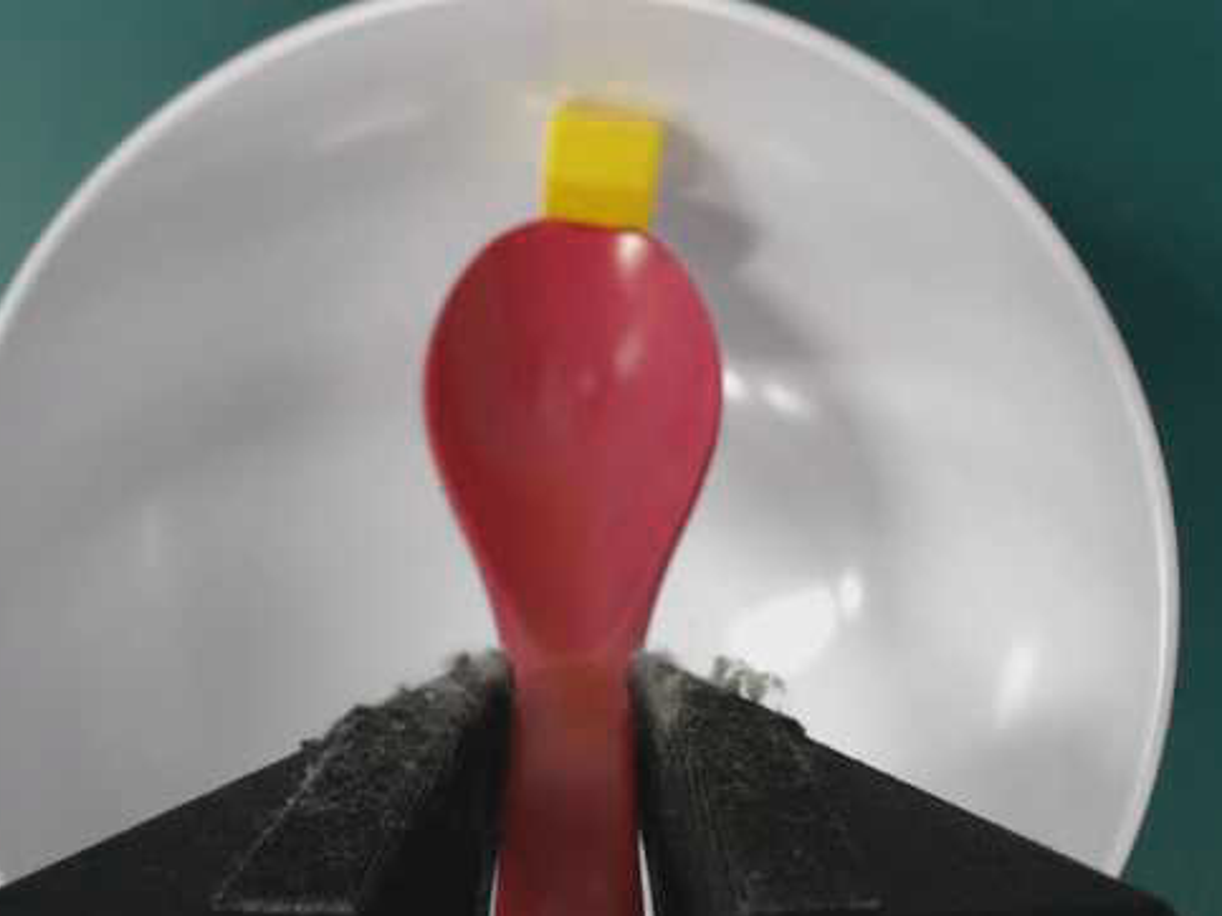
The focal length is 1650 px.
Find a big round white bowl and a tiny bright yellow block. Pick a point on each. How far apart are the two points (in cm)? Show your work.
Big round white bowl: at (155, 507), depth: about 23.0 cm
Tiny bright yellow block: at (603, 165), depth: about 20.5 cm
Gap in the image plane: about 7.5 cm
Depth gap = 23.0 - 20.5 = 2.5 cm
Total distance = sqrt(gap in the image plane^2 + depth gap^2) = sqrt(7.5^2 + 2.5^2) = 7.9 cm
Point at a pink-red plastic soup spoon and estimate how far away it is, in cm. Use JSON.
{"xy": [570, 583], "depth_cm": 17.8}
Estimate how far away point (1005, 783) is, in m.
0.216
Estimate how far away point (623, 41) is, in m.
0.206
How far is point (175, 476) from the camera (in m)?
0.232
